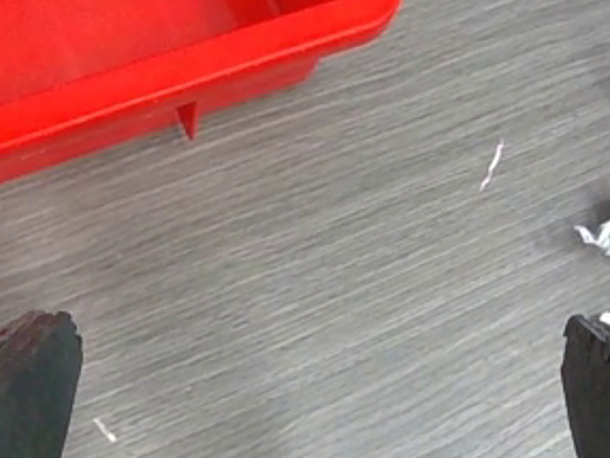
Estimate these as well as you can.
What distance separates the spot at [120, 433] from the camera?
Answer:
0.297 m
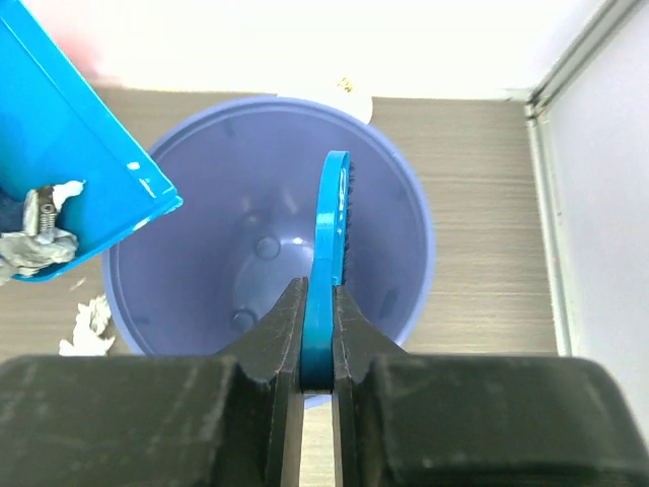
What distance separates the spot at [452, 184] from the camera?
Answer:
0.608 m
